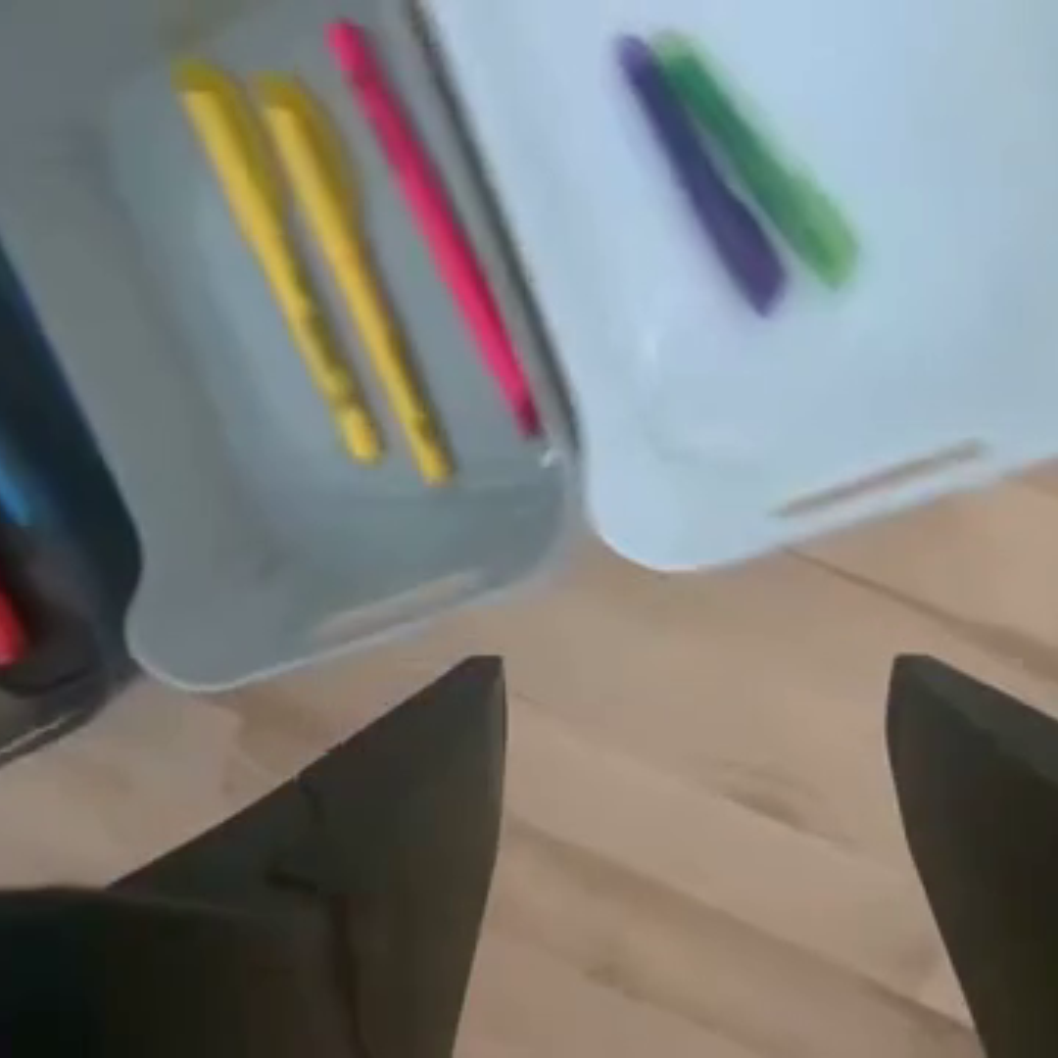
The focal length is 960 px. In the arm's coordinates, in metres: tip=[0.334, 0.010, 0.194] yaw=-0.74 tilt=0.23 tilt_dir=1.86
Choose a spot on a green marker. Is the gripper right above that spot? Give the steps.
Green marker: at (771, 183)
Spot straight below the gripper: (776, 446)
Error right in the image ≈ -0.004 m
Error up in the image ≈ 0.077 m
Image right, in the arm's axes = (cos(yaw), sin(yaw)) = (cos(-0.74), sin(-0.74)) = (0.738, -0.674)
Image up, in the arm's axes = (-sin(yaw), cos(yaw)) = (0.674, 0.738)
Move = error right × image right + error up × image up = -0.004 × (0.738, -0.674) + 0.077 × (0.674, 0.738) = (0.049, 0.060) m
New position = tip + move = (0.334, 0.010) + (0.049, 0.060) = (0.383, 0.070) m
Length of the move = √(0.049² + 0.060²) = 0.077 m
Lined up (within 0.02 m)? 0.077 ≥ 0.02, so no
